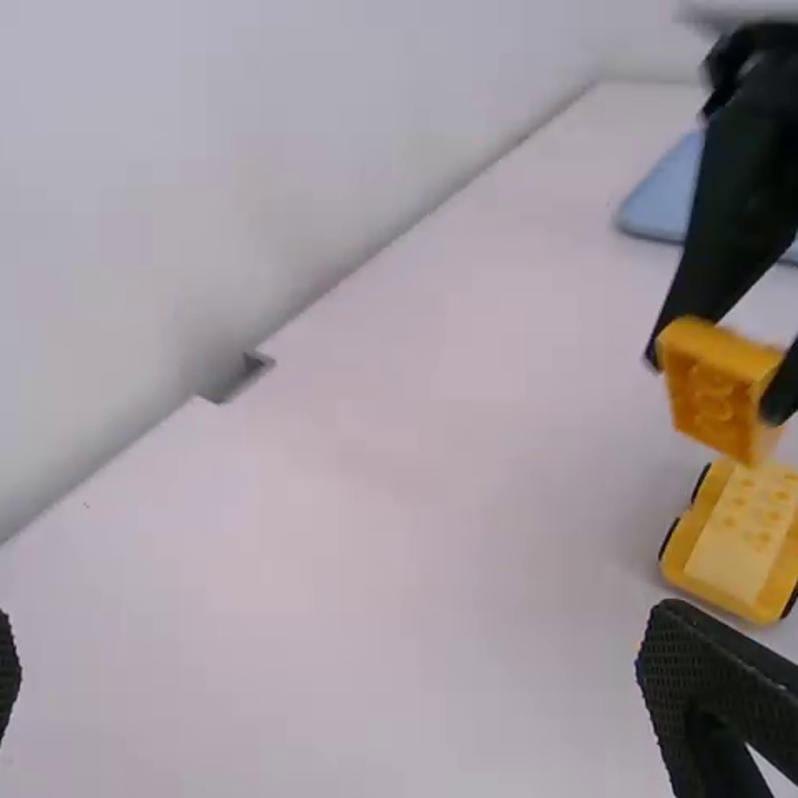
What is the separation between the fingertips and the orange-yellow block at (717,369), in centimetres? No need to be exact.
roughly 16 centimetres
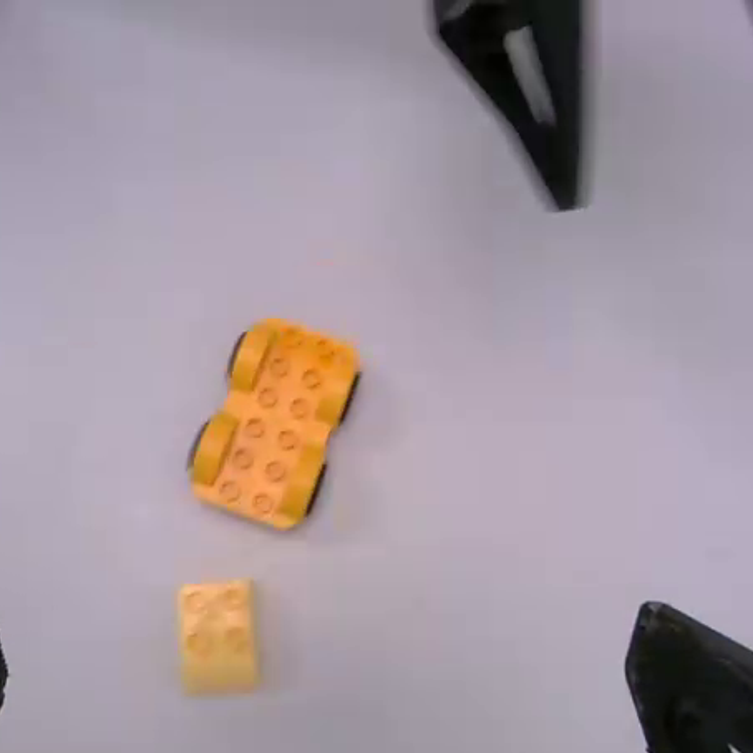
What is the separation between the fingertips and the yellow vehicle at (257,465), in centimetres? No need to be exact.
roughly 20 centimetres
